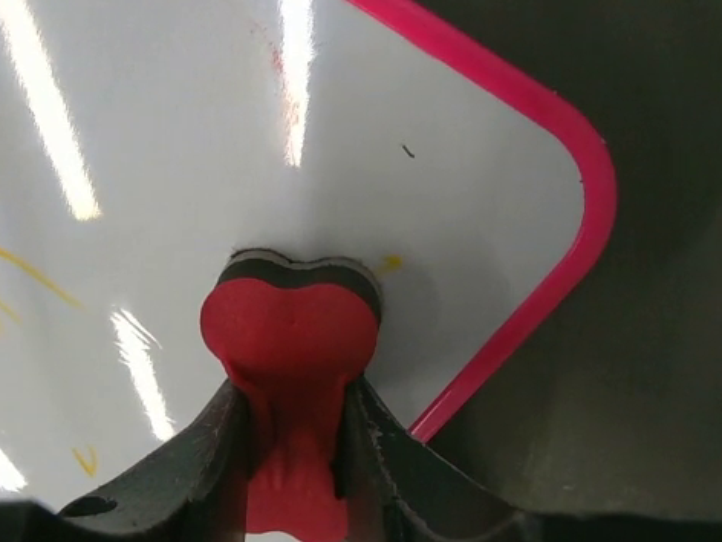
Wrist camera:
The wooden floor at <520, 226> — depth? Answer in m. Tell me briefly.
I can't tell, because I don't see any wooden floor.
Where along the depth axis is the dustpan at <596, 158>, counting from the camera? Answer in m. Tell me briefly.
I don't see the dustpan anywhere in the frame.
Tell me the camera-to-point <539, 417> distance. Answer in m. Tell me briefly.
Estimated at 0.165 m.
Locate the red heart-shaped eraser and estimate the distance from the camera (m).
<289, 331>, 0.133 m
